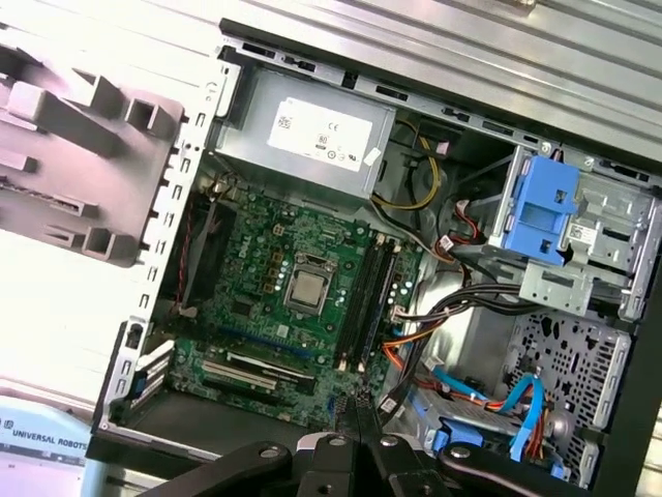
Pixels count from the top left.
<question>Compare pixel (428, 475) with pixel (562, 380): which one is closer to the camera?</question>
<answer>Pixel (428, 475).</answer>
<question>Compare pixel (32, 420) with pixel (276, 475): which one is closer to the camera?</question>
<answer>Pixel (276, 475).</answer>
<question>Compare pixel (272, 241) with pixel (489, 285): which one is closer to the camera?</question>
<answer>Pixel (489, 285).</answer>
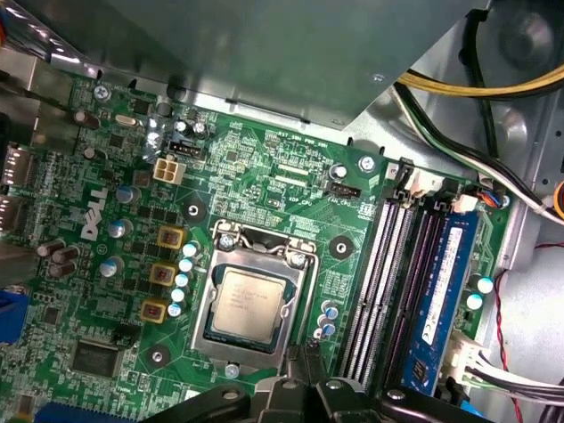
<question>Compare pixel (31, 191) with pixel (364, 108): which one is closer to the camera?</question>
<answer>Pixel (364, 108).</answer>
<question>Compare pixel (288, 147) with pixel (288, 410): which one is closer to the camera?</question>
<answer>Pixel (288, 410).</answer>
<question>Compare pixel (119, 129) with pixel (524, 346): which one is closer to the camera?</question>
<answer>Pixel (119, 129).</answer>
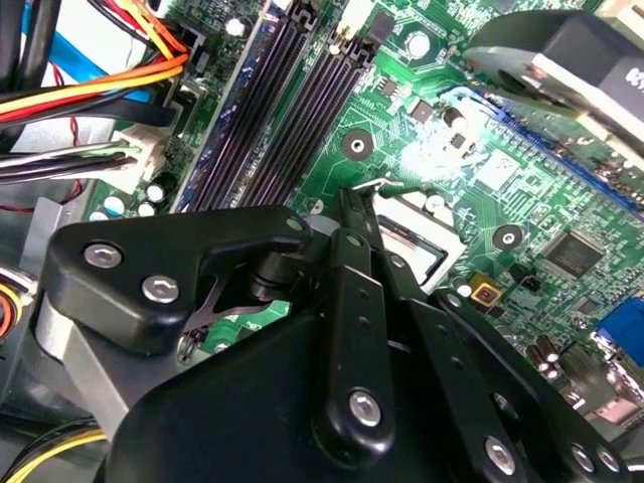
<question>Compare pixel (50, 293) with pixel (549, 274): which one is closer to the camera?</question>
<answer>Pixel (50, 293).</answer>
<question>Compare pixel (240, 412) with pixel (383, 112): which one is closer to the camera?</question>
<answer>Pixel (240, 412).</answer>
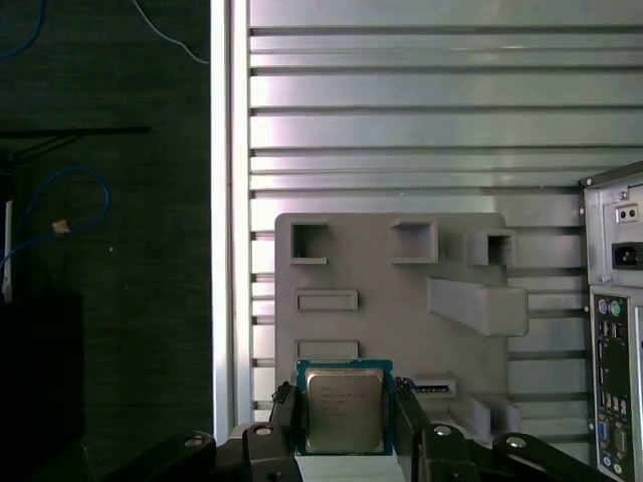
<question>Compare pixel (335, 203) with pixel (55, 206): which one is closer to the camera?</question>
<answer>Pixel (335, 203).</answer>
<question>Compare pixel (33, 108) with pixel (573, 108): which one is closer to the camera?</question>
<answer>Pixel (573, 108).</answer>
